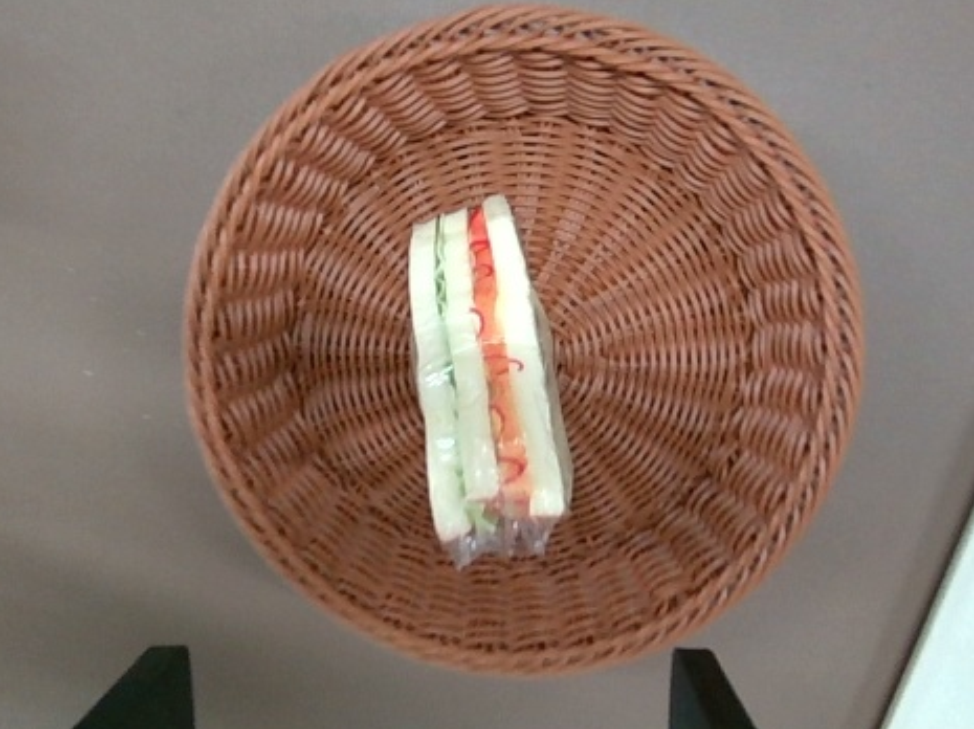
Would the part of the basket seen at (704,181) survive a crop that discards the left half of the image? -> yes
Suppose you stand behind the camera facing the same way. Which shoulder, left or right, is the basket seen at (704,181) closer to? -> right
